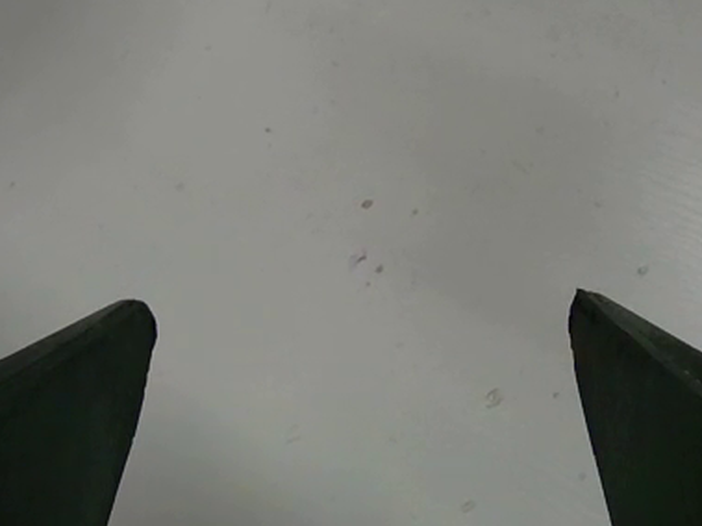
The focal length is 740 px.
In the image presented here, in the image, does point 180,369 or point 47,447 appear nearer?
point 47,447

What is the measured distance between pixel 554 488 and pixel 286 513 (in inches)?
4.71

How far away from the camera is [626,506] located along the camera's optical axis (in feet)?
0.381

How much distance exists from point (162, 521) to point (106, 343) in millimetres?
255

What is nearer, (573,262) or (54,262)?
(573,262)

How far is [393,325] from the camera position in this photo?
33.6 centimetres

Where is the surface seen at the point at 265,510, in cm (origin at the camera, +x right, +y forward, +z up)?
(-3.8, 34.0, -11.2)

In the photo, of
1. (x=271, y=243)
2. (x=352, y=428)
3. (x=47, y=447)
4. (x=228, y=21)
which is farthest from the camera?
(x=228, y=21)

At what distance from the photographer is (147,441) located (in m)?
0.366

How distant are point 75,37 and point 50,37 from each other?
18 millimetres

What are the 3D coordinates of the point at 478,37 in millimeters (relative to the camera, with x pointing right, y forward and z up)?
(63, 350, 110)

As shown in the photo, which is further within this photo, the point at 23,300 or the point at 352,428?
the point at 23,300

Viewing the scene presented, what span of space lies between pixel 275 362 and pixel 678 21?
0.801 feet

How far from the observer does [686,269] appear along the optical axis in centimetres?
29.9

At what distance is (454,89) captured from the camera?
1.144 feet

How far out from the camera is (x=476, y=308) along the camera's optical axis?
32.5cm

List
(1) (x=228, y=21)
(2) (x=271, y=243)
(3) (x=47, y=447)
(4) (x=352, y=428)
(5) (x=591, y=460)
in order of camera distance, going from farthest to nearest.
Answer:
(1) (x=228, y=21)
(2) (x=271, y=243)
(4) (x=352, y=428)
(5) (x=591, y=460)
(3) (x=47, y=447)

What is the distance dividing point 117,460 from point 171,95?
0.304 metres

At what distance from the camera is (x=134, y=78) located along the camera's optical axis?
1.361ft

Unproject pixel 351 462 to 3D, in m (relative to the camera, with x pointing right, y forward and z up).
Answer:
(0.000, 0.331, -0.088)

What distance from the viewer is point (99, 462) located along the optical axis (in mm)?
126

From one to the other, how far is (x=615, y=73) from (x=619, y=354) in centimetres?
24.3

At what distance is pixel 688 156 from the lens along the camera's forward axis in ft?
1.006
